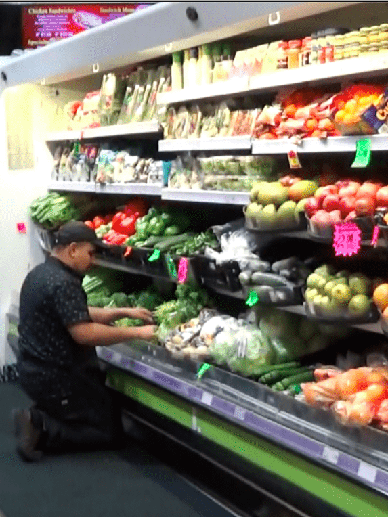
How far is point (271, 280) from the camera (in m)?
4.949
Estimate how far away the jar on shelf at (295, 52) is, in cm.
482.8
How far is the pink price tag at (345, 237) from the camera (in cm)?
426.2
